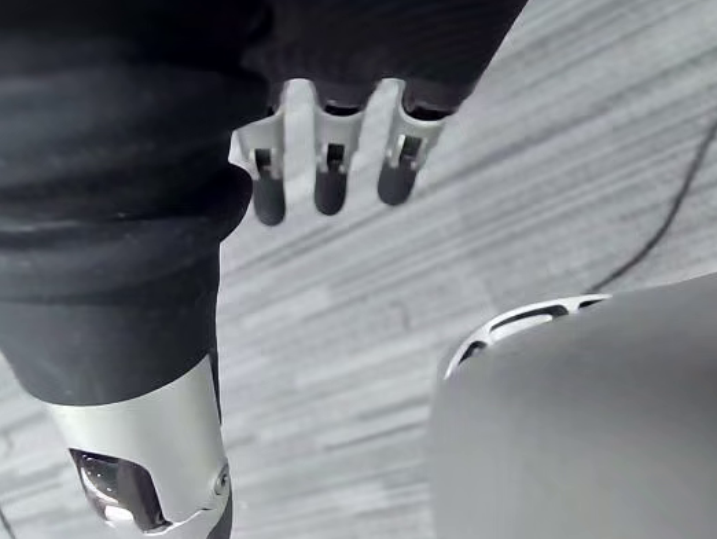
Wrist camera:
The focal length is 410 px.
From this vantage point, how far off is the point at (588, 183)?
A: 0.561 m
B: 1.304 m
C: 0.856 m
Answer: A
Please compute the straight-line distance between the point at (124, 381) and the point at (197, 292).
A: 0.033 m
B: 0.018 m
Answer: B
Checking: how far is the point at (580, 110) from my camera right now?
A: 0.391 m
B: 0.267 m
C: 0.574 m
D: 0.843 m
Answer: C
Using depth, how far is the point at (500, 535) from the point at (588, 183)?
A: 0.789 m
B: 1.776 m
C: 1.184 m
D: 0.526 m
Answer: D
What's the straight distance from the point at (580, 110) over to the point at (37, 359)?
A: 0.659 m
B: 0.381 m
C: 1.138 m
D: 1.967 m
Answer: A
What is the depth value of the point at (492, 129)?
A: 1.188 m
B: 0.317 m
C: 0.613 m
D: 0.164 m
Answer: C
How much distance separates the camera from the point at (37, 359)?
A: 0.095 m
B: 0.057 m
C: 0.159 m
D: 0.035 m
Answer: B
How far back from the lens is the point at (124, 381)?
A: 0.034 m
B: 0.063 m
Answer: B
